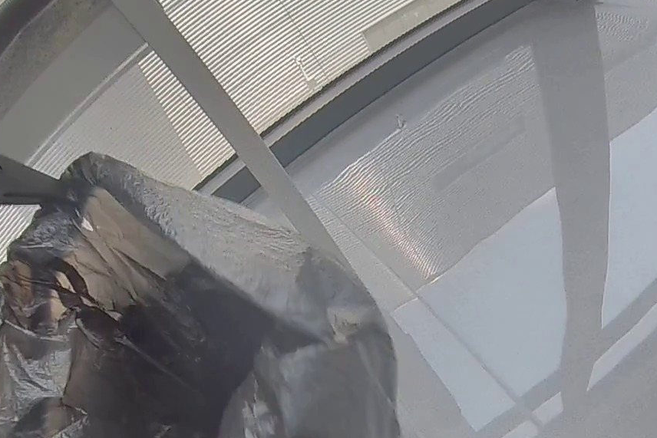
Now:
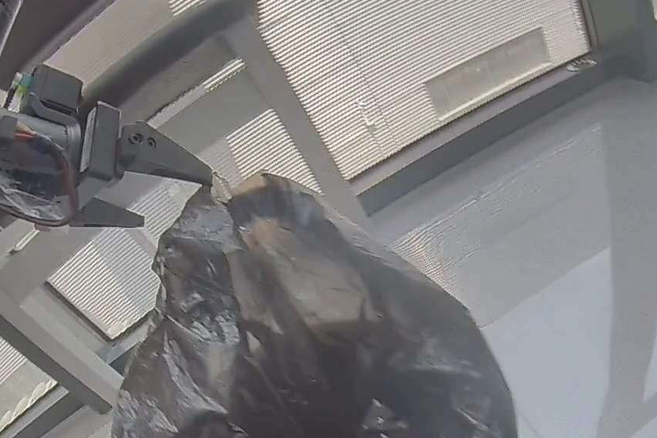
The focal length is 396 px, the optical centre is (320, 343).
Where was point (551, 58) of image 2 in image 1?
out of view
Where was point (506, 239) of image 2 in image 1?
[430, 163]
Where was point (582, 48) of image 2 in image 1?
out of view
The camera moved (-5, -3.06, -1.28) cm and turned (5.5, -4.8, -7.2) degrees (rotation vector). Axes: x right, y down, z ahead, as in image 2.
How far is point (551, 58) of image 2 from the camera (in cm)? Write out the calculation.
In image 1: out of view, so can't triangulate
Depth ≈ 74.7 cm
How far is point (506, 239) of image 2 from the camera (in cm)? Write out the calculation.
In image 1: (430, 163)
Lens distortion: too large to triangulate
Depth ≈ 57.9 cm
